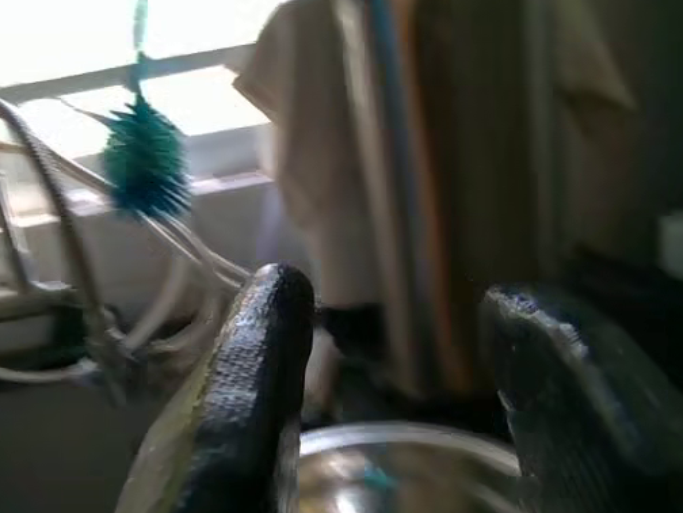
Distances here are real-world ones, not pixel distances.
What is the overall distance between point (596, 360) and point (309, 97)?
0.344 m

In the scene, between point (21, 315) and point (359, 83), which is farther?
point (21, 315)

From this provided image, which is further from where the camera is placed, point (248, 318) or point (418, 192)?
point (418, 192)

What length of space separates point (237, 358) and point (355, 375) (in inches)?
12.98

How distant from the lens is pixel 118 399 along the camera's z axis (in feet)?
1.269

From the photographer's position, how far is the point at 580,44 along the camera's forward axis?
0.407m

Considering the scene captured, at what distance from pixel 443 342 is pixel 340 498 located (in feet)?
0.472

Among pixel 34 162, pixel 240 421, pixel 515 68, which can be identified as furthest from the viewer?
pixel 34 162

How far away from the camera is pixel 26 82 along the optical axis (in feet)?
1.676

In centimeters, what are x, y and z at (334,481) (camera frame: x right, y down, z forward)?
(-0.3, 8.6, 20.5)

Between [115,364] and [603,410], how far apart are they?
1.256 feet

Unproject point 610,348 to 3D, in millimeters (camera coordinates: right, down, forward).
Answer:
(34, 12, 69)

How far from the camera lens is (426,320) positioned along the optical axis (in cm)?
32.3

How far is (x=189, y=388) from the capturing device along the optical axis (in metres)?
0.063

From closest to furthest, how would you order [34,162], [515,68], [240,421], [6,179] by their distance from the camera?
[240,421], [515,68], [34,162], [6,179]

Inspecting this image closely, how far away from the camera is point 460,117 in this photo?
29.2cm

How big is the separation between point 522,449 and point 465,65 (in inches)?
9.51

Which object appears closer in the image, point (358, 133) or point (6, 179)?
point (358, 133)

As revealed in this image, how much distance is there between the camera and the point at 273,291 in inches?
3.31

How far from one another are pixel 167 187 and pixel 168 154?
24 millimetres

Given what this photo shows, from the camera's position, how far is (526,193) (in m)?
0.306

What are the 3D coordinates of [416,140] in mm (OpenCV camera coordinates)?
(40, -62, 295)

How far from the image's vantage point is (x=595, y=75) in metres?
0.413
